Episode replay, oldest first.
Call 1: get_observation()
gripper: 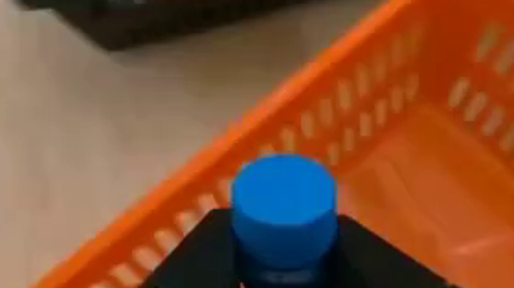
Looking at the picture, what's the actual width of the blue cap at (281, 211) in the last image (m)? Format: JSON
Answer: {"result_m": 0.015}
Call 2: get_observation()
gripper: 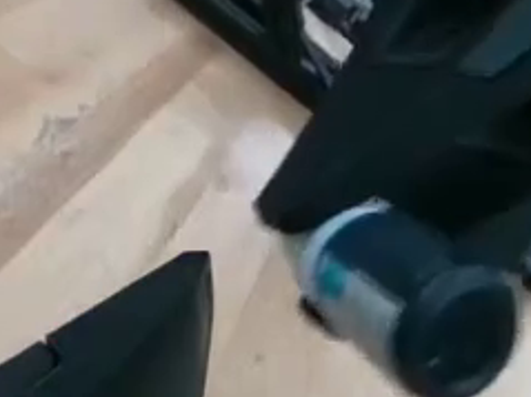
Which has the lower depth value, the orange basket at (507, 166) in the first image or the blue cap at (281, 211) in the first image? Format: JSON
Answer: {"result": "blue cap"}
